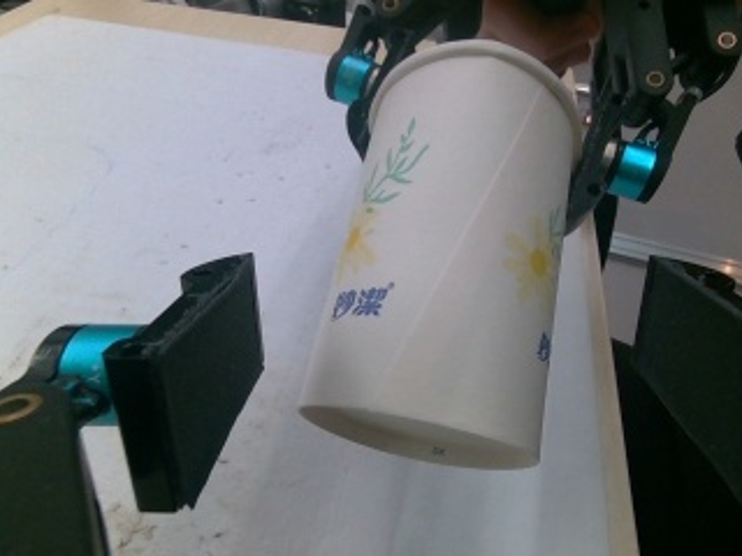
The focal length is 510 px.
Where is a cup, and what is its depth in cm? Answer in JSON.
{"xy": [425, 388], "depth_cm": 8.0}
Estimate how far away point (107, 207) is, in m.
0.299
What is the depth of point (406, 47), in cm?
16.5
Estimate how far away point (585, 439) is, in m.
0.219
